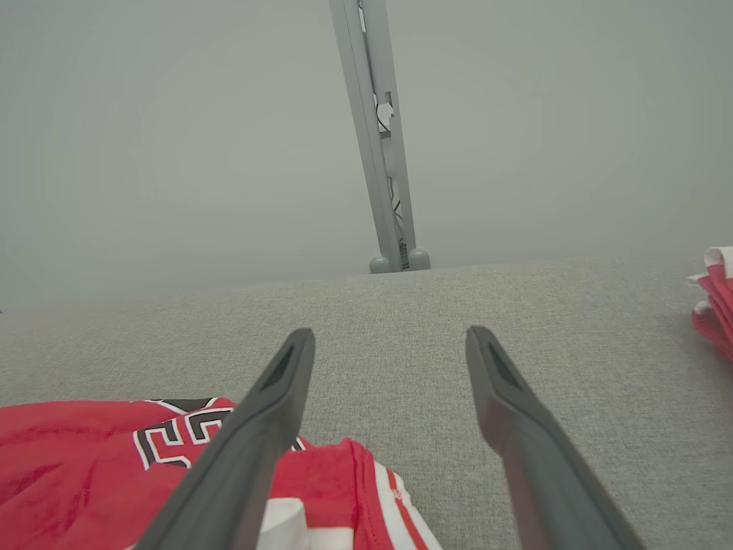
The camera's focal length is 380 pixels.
(1) What's the z-distance of point column 501, row 189 from the camera? A rough figure will do.
Solution: 625 millimeters
(2) Which one is closer to the lens, point column 615, row 170 or point column 539, row 451, in this image?
Solution: Point column 539, row 451
(3) Which is closer to where the photo was taken from, point column 528, row 438 or point column 506, row 149?
Solution: Point column 528, row 438
(4) Find the depth of point column 442, row 506. A rough figure will do.
Solution: 171 millimeters
(5) I'm checking: point column 718, row 363 further than 90 millimeters from the camera?
Solution: Yes
(6) In the actual world, point column 615, row 170 is how far from point column 442, row 506? A rough figure will do.
Solution: 602 millimeters
